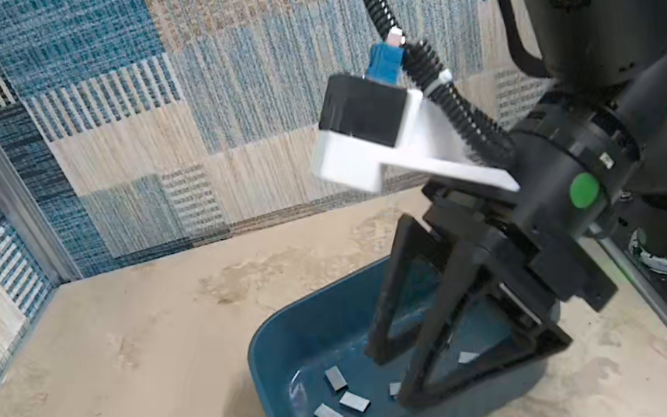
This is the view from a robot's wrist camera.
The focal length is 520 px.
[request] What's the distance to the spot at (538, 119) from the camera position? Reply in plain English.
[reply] The spot at (538, 119) sits 10.3 in from the camera.
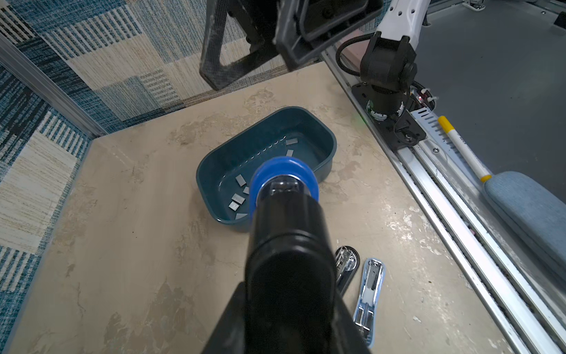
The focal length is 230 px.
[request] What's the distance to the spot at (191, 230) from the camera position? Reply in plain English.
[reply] The spot at (191, 230) sits 17.5 in from the camera.
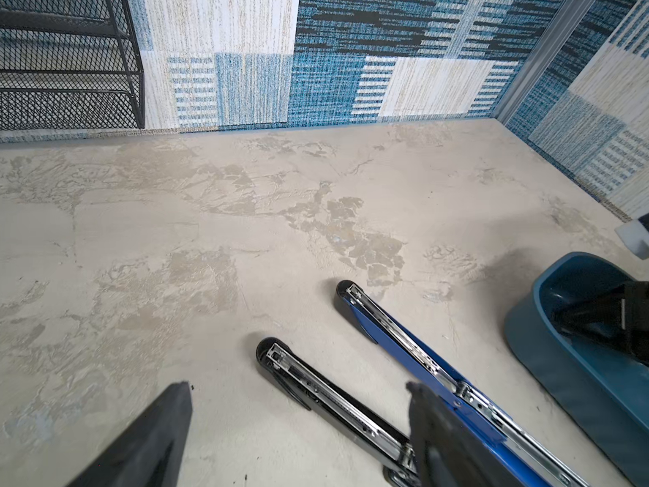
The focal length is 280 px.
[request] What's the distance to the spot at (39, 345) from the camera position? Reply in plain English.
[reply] The spot at (39, 345) sits 9.1 in from the camera.
